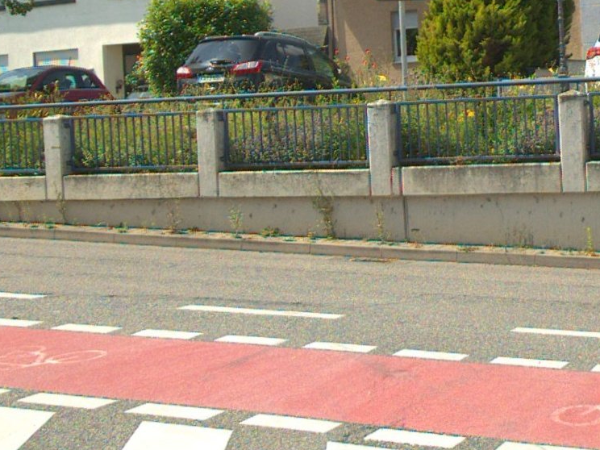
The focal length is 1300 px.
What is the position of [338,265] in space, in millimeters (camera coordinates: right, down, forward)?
(445, 442, 15009)

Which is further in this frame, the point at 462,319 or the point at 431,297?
the point at 431,297

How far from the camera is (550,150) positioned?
1606cm

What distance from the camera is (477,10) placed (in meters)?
31.7

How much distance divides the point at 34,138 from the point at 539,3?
53.7ft

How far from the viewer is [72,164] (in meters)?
19.2

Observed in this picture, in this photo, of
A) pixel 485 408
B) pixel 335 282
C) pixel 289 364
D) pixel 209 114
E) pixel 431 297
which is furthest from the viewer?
pixel 209 114

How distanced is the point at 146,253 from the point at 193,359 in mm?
7656

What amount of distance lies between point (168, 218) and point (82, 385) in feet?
34.6

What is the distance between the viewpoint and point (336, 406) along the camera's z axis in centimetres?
758

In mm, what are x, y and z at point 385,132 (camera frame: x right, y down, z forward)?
(1100, -1136, 16801)

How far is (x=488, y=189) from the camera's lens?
16.4 metres

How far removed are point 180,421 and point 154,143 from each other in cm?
1197

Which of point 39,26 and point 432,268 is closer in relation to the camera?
point 432,268

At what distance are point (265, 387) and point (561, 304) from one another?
467 centimetres

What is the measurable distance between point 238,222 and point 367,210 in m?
1.84

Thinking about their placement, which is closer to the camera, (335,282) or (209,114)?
(335,282)

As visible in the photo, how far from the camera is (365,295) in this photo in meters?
12.2

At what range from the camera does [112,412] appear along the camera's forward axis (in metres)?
7.19

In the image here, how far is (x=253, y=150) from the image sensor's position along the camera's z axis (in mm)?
17854

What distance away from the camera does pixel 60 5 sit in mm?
47510

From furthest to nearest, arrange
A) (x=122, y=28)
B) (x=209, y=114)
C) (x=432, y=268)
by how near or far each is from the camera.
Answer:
(x=122, y=28), (x=209, y=114), (x=432, y=268)

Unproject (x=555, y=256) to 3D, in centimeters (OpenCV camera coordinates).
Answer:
(308, 38, 1562)
